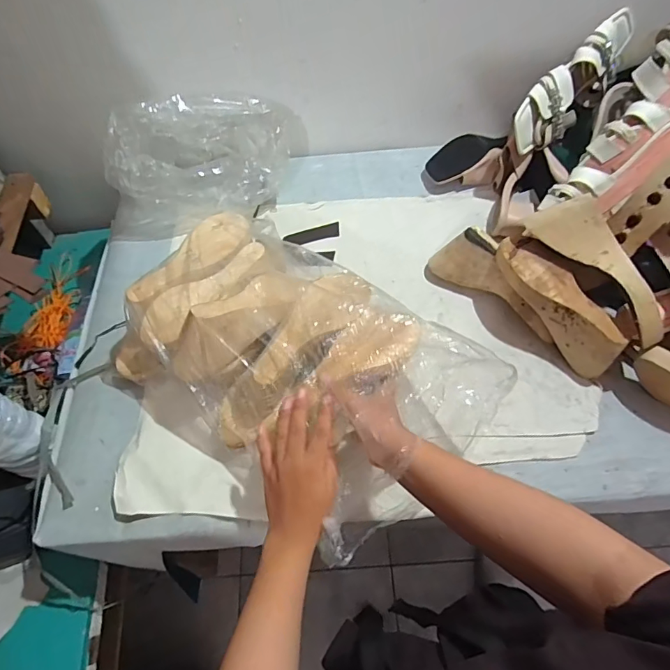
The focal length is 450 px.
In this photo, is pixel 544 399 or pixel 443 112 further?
pixel 443 112

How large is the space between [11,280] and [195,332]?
0.382 metres

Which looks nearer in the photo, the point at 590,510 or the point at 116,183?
the point at 590,510

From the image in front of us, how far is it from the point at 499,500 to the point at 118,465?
18.43 inches

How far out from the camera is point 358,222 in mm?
793

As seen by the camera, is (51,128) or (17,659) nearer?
(17,659)

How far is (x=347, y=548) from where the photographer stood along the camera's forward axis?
532 millimetres

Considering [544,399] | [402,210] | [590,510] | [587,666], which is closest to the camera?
[587,666]

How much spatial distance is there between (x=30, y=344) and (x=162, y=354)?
0.434 meters

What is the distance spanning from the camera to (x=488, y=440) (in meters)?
0.602

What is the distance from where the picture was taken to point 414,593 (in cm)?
118.6

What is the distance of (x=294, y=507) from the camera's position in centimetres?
44.6

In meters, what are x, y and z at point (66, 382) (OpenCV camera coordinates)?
(-0.398, 0.071, 0.666)

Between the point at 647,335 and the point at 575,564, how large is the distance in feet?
1.162

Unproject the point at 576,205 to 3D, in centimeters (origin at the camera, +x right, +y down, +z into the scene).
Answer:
(31.5, -16.8, 58.4)

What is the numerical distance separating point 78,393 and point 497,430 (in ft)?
1.953

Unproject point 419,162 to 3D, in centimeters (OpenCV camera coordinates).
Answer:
(16.0, -32.7, 85.2)

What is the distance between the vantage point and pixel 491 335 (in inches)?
26.55

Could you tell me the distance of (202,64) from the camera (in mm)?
739

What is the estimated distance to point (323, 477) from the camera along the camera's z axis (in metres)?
0.462

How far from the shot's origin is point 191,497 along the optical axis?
568mm

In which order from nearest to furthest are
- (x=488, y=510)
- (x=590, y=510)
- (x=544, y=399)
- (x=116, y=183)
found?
(x=488, y=510)
(x=590, y=510)
(x=544, y=399)
(x=116, y=183)

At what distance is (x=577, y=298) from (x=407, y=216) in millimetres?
326
